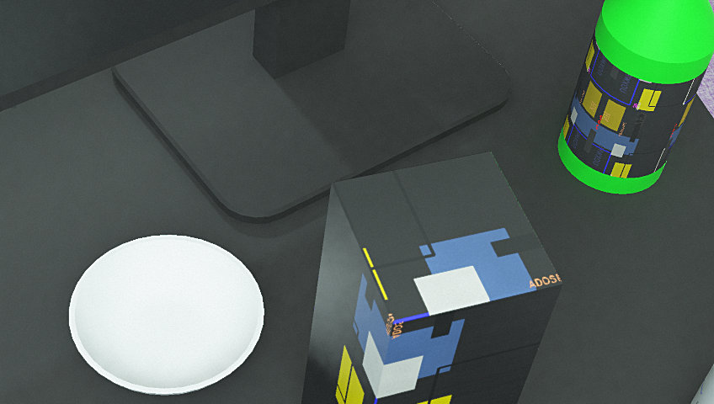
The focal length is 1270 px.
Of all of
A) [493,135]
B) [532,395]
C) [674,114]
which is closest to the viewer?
[532,395]

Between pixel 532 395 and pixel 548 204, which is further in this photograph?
pixel 548 204

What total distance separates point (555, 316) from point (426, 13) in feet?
0.809

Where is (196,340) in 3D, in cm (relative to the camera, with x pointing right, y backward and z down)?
(-8.6, -68.0, 7.4)

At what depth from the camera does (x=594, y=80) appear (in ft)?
2.426

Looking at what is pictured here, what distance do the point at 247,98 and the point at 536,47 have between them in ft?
0.682

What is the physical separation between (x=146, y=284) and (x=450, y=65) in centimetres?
25.9

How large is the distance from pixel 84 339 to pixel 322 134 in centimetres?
20.6

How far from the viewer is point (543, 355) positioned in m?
0.702

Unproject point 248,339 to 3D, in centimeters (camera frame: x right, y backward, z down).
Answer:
(-5.6, -66.2, 7.2)

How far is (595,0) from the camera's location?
0.903m

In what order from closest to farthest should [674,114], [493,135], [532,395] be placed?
1. [532,395]
2. [674,114]
3. [493,135]

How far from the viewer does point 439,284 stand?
0.485 m

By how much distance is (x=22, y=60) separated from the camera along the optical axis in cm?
64.2

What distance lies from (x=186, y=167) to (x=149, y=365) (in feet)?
0.464

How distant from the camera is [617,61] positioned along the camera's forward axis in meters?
0.715

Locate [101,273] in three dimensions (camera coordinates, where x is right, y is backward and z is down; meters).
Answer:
(-0.136, -0.678, 0.038)

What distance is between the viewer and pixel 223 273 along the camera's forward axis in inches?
27.22

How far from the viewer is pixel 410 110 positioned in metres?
0.799

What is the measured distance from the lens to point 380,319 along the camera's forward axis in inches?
19.12

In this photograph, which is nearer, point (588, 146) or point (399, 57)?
point (588, 146)

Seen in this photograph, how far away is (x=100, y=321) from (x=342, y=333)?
0.602 ft
